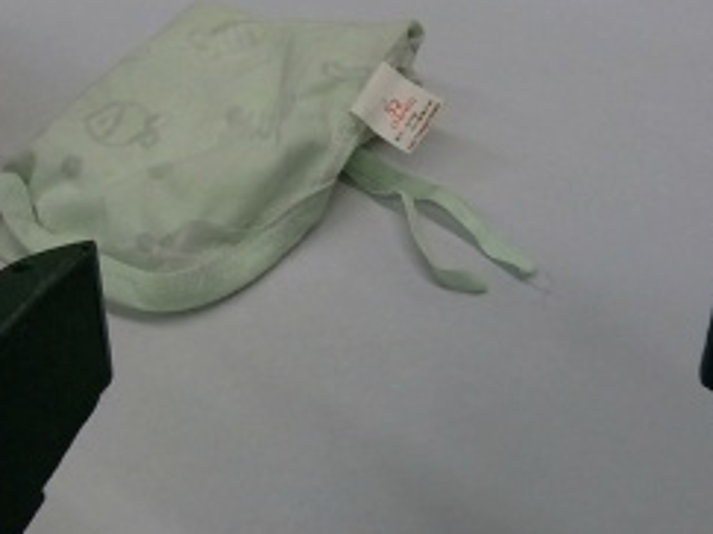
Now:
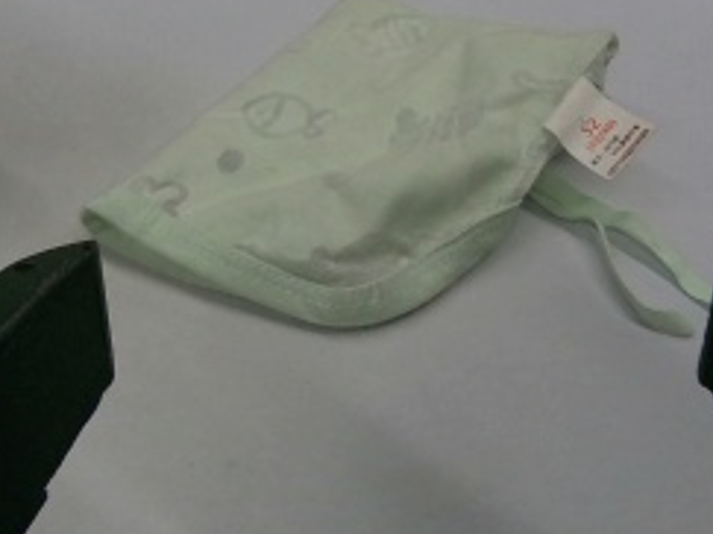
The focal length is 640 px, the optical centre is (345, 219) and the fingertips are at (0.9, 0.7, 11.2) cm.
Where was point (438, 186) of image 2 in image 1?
[256, 172]
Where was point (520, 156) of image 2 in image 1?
[331, 140]
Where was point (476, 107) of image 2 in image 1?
[289, 97]
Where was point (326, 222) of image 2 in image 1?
[154, 214]
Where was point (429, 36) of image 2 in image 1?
[263, 38]
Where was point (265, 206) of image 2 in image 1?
[102, 206]
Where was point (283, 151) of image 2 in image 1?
[120, 154]
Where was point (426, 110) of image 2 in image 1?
[252, 105]
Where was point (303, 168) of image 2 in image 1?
[138, 169]
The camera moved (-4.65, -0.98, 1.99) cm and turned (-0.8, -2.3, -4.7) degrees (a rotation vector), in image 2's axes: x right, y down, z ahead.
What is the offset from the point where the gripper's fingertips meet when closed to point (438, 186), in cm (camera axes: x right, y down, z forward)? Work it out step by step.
In image 1: (256, 172)
Lens distortion: small
With the camera's turn undone = (256, 172) rotated by (0.8, 2.3, 4.7) degrees = (286, 157)
Parallax in x = 286 − 438 = -152 px
Pixels from centre = 286 − 345 = -59 px
Depth = (focal length × move right − pixels from centre × move ahead) / parallax = (640 × (-4.65) − (-59) × 1.99) / (-152) = (-2976 − (-117.41)) / (-152) = -2858.59 / (-152) = 18.8 cm
Right of the camera = (x − centre x) × depth / focal length = (438 − 345) × 18.8 / 640 = 2.7 cm
Down from the camera = (y − centre y) × depth / focal length = (186 − 219) × 18.8 / 640 = -1.0 cm
Offset = (right, down, depth) − fingertips = (2.7, -1.0, 18.8) − (0.9, 0.7, 11.2) = (1.8, -1.7, 7.6) cm
Between the fingers? no
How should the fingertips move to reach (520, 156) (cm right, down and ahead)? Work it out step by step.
In image 1: (331, 140)
Lens distortion: small
With the camera's turn undone = (331, 140) rotated by (0.8, 2.3, 4.7) degrees = (364, 131)
Parallax in x = 364 − 520 = -156 px
Pixels from centre = 364 − 345 = 19 px
Depth = (focal length × move right − pixels from centre × move ahead) / parallax = (640 × (-4.65) − 19 × 1.99) / (-156) = (-2976 − 37.81) / (-156) = -3013.81 / (-156) = 19.3 cm
Right of the camera = (x − centre x) × depth / focal length = (520 − 345) × 19.3 / 640 = 5.3 cm
Down from the camera = (y − centre y) × depth / focal length = (156 − 219) × 19.3 / 640 = -1.9 cm
Offset = (right, down, depth) − fingertips = (5.3, -1.9, 19.3) − (0.9, 0.7, 11.2) = (4.4, -2.6, 8.1) cm
Between the fingers? no
